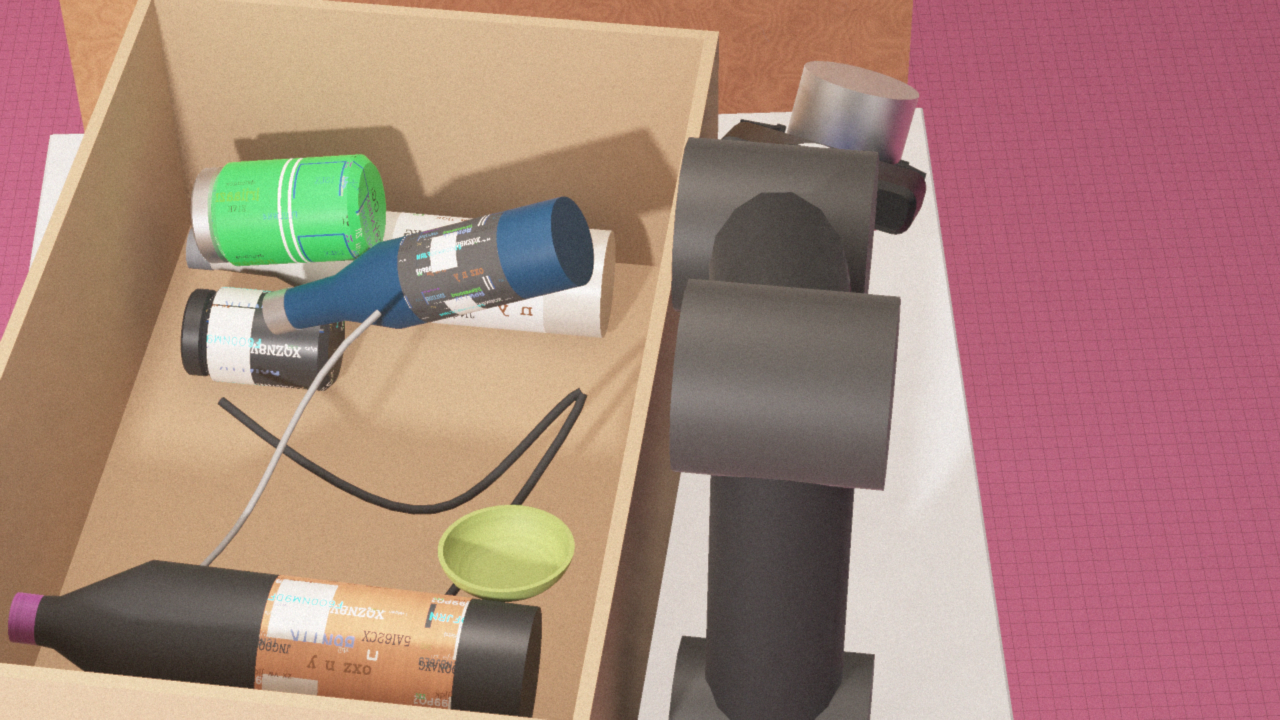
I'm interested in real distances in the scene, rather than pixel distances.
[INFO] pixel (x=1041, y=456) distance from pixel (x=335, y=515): 1.05 m.
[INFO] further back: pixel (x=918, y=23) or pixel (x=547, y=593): Pixel (x=918, y=23).
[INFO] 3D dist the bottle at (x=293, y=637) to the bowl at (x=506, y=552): 0.15 m.
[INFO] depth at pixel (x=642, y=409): 1.80 m.
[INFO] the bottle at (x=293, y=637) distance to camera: 1.75 m.
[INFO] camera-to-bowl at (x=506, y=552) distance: 1.84 m.
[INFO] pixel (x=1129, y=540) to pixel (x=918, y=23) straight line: 0.77 m.
